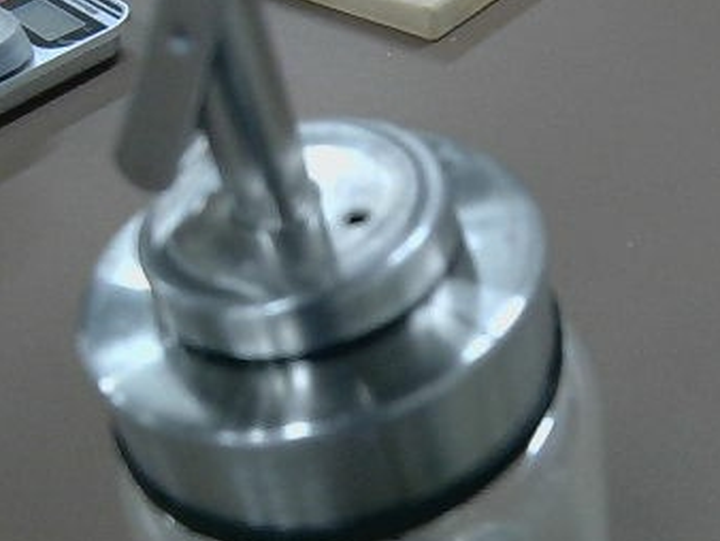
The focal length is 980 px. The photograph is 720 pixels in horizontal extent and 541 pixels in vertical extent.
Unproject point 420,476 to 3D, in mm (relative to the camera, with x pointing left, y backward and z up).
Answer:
(-6, -95, -20)

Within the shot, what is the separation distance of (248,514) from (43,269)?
0.325 metres

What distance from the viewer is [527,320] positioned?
100 millimetres

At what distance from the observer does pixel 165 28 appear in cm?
8.6

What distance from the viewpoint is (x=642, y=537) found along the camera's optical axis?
253 mm

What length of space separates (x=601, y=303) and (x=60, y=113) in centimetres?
29.3

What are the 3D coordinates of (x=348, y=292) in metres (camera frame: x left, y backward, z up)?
(0.001, -0.093, -0.002)

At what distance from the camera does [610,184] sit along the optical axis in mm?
367

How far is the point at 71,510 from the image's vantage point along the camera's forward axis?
301mm

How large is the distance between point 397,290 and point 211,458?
24 millimetres

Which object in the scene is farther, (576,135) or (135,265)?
(576,135)

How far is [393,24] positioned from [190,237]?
1.328 feet

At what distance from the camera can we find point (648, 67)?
420 millimetres

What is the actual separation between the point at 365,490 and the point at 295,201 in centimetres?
2.9

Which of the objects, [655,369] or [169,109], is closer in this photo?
[169,109]

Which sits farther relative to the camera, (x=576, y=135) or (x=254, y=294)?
(x=576, y=135)

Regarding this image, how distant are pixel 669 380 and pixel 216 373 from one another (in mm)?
225

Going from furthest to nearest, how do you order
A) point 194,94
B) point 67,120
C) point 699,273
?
point 67,120 → point 699,273 → point 194,94

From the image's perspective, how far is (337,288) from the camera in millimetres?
93

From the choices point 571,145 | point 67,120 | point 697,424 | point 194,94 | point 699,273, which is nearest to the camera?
point 194,94

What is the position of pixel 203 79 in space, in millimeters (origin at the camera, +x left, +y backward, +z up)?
(14, -89, 17)

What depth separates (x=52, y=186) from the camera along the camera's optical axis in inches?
17.43

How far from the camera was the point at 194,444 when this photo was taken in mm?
92
